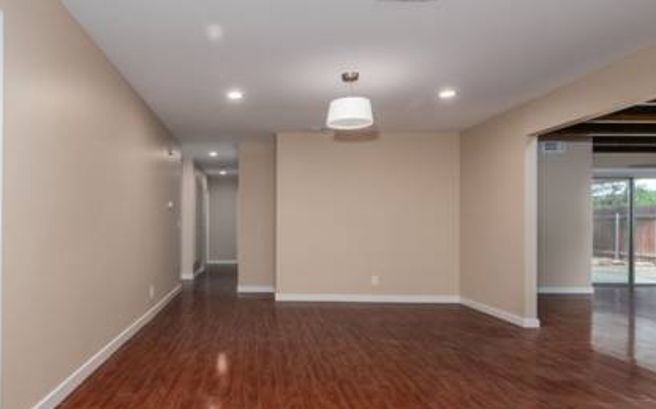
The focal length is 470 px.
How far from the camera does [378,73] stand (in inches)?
185

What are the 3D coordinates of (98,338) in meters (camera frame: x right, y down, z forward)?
(-1.90, 1.11, 3.58)

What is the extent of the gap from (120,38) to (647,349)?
553 cm

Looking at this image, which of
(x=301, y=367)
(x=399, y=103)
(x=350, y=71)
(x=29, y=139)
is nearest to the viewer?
(x=29, y=139)

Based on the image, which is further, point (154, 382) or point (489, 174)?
point (489, 174)

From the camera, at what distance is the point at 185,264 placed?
388 inches

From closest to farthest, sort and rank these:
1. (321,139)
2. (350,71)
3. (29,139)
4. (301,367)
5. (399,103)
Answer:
1. (29,139)
2. (301,367)
3. (350,71)
4. (399,103)
5. (321,139)

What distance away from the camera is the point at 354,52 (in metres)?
4.11

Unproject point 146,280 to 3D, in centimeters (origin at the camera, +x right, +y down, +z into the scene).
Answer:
(-225, 94, 546)

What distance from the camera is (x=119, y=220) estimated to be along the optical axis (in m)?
4.26

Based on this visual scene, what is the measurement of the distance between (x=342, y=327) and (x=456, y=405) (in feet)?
8.07

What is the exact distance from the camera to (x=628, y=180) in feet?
34.3

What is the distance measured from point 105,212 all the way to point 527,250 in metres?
4.73

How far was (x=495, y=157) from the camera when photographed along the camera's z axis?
6.69 meters

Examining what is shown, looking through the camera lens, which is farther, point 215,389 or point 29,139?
point 215,389

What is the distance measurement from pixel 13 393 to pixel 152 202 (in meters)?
3.76

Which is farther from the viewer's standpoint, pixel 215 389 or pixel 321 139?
pixel 321 139

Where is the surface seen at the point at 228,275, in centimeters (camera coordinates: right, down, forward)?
(-249, 175, 1112)

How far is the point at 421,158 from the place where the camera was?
25.2ft

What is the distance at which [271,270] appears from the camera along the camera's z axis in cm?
843

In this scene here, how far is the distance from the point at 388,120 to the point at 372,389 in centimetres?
423

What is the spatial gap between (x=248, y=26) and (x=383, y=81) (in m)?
1.85

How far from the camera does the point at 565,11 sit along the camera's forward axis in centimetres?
358
